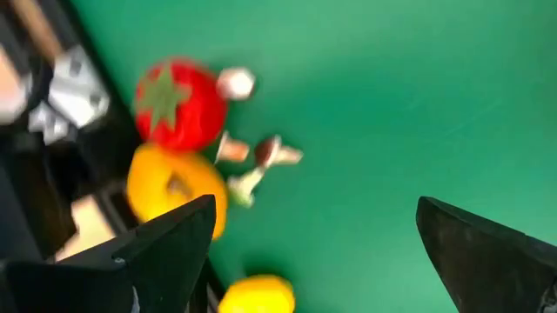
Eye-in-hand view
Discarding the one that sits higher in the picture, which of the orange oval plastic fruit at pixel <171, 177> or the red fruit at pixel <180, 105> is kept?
the orange oval plastic fruit
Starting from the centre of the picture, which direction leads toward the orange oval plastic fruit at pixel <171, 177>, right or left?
left
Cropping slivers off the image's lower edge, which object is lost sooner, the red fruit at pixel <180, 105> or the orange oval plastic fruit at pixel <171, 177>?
the orange oval plastic fruit
